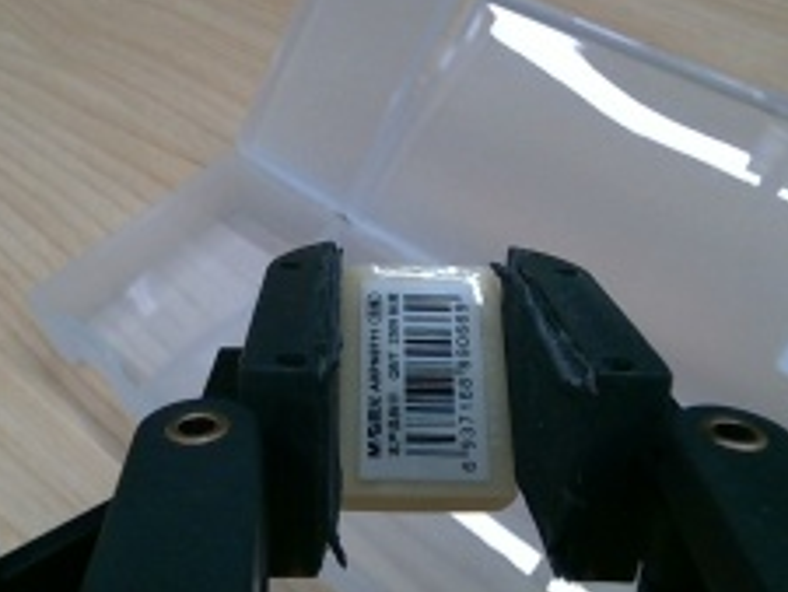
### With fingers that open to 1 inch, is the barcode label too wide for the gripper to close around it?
no

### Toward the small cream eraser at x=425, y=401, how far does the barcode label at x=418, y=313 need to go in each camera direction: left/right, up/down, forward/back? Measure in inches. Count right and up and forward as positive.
(0.0, -0.4, -0.2)

